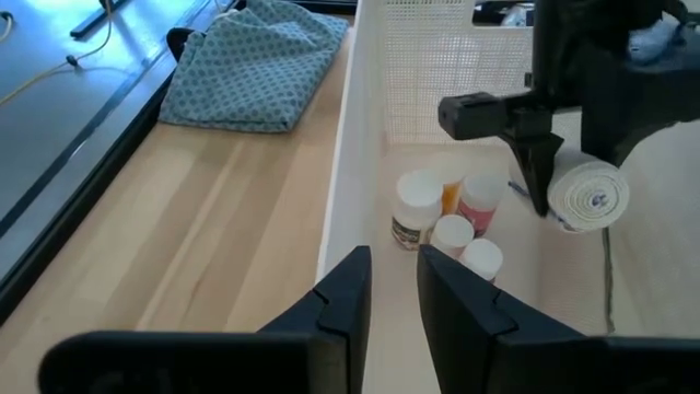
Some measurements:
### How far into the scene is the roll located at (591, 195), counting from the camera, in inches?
about 9.6 in

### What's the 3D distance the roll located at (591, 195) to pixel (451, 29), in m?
about 0.214 m

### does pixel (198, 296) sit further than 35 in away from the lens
nope

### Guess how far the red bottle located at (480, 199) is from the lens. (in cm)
about 33.4 cm

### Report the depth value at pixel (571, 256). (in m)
about 0.345 m

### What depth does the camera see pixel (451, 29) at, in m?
about 0.355 m

